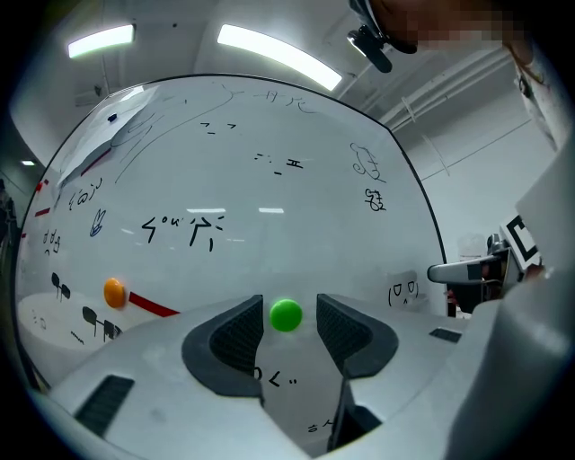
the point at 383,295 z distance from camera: 15.2 centimetres
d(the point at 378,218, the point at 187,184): 27.0 centimetres
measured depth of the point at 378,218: 19.5 centimetres
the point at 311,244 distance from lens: 14.7 centimetres
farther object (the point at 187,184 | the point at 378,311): the point at 187,184
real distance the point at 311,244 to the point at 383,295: 12.5 centimetres
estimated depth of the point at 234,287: 11.2 centimetres
